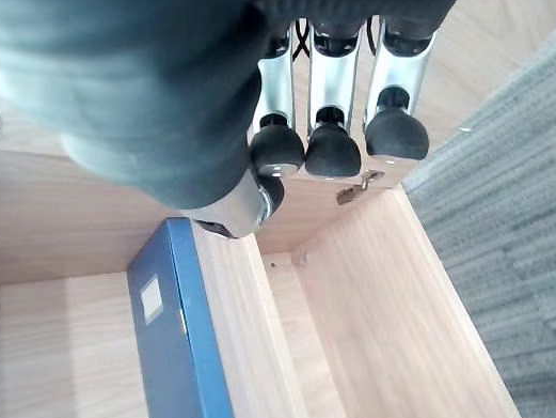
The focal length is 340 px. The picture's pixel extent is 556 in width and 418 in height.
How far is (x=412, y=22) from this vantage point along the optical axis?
0.335 feet

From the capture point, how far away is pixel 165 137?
0.223 feet

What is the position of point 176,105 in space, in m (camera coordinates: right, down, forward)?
(-0.019, -0.019, 0.062)

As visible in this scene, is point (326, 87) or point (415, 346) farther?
point (415, 346)

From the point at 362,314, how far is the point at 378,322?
0.03 metres

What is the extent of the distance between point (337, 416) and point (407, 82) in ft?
2.12

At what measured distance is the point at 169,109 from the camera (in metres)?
0.06

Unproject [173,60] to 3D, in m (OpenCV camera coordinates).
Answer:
(-0.017, -0.024, 0.054)

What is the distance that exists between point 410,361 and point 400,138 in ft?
1.70

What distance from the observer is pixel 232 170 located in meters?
0.09

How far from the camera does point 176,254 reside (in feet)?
1.35

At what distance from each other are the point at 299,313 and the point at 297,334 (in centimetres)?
4.3

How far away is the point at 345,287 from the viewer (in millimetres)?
640

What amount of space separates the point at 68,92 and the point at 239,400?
14.32 inches

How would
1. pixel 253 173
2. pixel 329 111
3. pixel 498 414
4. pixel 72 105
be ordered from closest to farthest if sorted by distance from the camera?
1. pixel 72 105
2. pixel 253 173
3. pixel 329 111
4. pixel 498 414

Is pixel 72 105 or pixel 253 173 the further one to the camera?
pixel 253 173

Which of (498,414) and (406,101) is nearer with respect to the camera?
(406,101)

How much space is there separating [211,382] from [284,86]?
0.32 meters

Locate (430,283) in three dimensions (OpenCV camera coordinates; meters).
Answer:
(0.238, 0.118, 0.540)

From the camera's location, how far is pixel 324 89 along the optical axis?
0.469 ft

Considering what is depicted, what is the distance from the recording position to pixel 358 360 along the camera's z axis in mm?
606

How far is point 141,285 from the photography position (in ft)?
1.66

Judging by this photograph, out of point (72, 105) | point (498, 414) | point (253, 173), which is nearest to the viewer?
point (72, 105)
